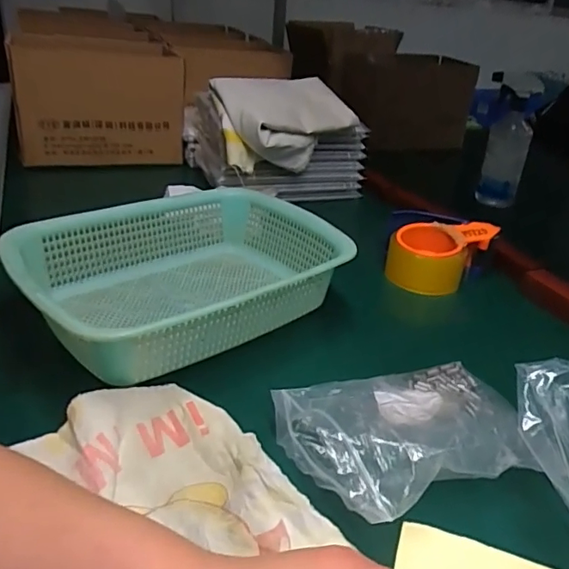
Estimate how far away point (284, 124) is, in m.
0.778
